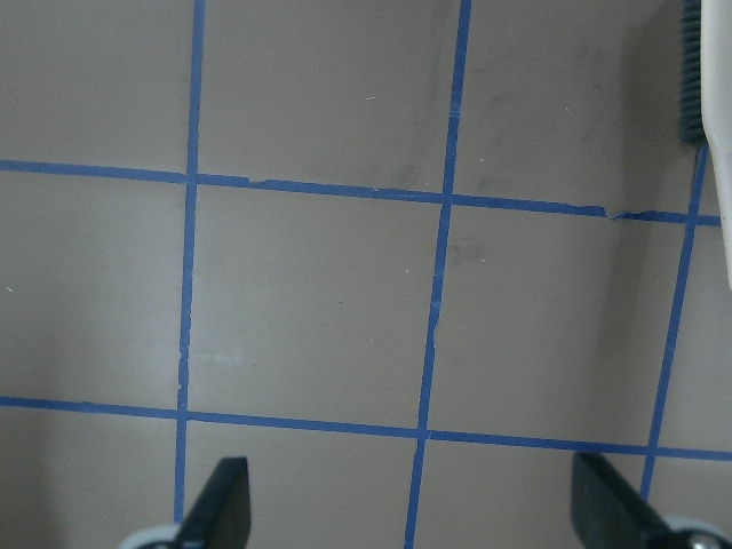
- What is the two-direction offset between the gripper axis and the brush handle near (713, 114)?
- Shift 0.276 m to the right and 0.163 m up.
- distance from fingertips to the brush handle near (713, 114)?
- Around 0.443 m to the brush handle near (713, 114).
